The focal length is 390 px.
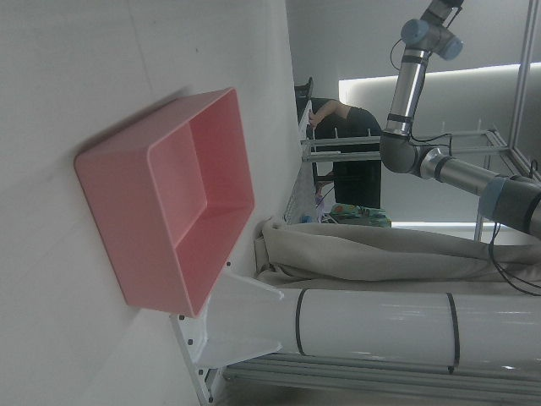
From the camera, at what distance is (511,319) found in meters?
0.62

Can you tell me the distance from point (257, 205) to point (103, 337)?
2.309 ft

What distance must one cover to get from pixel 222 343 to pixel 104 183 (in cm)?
41.0

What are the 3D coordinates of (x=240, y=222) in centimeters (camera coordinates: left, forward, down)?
(5.9, 72.0, 3.9)

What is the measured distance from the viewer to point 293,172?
66.76 inches

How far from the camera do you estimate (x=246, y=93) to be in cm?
107.0

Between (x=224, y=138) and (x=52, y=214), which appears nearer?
(x=52, y=214)

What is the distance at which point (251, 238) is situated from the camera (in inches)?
42.96

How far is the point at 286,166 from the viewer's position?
61.48 inches

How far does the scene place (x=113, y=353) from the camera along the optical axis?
506 mm

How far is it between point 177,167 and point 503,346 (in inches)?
23.80

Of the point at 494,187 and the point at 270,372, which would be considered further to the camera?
the point at 494,187

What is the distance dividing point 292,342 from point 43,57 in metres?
0.57

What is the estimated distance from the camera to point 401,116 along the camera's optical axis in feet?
4.21

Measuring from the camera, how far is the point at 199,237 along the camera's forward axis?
0.69 m

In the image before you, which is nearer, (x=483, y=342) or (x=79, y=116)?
(x=79, y=116)

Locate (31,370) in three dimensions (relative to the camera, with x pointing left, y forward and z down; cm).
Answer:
(23.7, 38.2, 16.6)

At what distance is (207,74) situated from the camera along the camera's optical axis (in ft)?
2.67

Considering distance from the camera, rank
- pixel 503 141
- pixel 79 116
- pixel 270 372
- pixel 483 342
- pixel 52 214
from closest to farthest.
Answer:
1. pixel 52 214
2. pixel 79 116
3. pixel 483 342
4. pixel 270 372
5. pixel 503 141

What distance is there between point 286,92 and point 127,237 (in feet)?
4.06

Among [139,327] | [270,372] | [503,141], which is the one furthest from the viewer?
[503,141]

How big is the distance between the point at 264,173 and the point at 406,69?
57.2 cm

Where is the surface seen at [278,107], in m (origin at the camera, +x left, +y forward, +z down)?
(-0.022, 1.445, -0.347)
